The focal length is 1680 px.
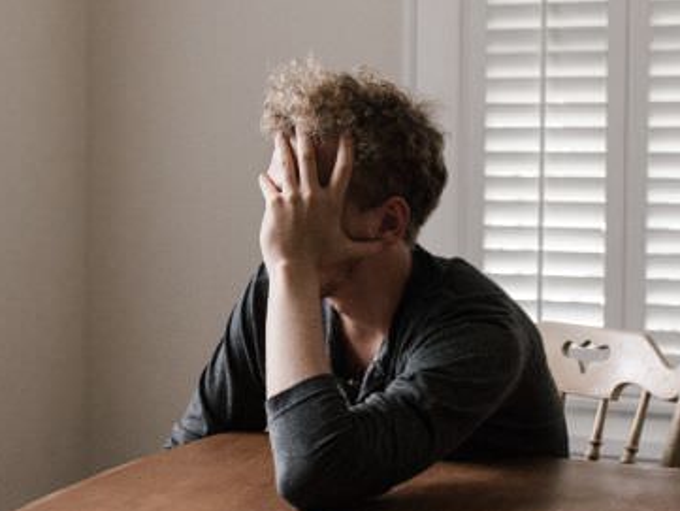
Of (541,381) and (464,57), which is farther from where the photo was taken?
(464,57)

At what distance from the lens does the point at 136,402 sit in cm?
426

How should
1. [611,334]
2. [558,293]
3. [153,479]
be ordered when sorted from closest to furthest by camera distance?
[153,479]
[611,334]
[558,293]

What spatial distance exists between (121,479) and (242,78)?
7.15ft

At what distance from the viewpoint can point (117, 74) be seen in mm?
4228

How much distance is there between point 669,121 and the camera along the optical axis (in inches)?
148

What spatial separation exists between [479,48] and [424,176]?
1.70 m

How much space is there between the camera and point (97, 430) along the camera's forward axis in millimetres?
4312

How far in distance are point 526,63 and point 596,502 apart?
197cm

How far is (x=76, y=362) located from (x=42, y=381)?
17 centimetres

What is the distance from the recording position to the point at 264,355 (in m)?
2.39

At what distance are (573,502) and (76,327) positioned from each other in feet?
8.02

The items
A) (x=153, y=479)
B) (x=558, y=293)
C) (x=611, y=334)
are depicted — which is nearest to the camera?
(x=153, y=479)

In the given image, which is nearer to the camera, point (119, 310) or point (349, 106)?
point (349, 106)

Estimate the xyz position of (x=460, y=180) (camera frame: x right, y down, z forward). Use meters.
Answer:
(0.27, -0.17, 3.90)

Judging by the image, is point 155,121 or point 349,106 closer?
point 349,106

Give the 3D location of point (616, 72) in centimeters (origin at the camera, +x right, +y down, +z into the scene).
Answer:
(61, -40, 378)

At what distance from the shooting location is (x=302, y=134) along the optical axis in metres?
2.14

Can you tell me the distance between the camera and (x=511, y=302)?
2306mm

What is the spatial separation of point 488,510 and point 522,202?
6.46 ft

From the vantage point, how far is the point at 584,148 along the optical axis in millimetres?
3817

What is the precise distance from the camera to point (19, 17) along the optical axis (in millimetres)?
3929

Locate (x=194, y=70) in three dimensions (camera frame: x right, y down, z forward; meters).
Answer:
(-0.36, -0.46, 4.16)
